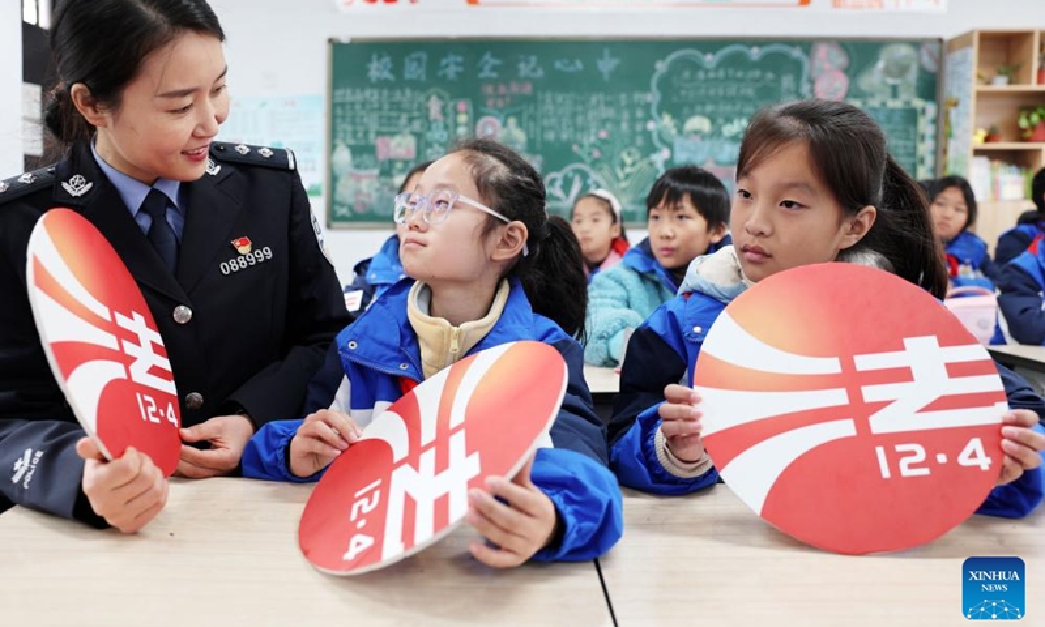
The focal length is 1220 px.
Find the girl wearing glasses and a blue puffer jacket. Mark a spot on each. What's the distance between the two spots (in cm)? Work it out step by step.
Girl wearing glasses: at (451, 320), depth ≈ 185.1 cm
Blue puffer jacket: at (397, 358), depth ≈ 177.0 cm
Gap across the image ≈ 9.1 cm
Depth gap = 185.1 - 177.0 = 8.1 cm
Straight-line distance = sqrt(gap across the image^2 + depth gap^2) = sqrt(9.1^2 + 8.1^2) = 12.2 cm
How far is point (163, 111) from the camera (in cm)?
167.7
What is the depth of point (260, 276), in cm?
187.2
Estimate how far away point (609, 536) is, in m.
1.449
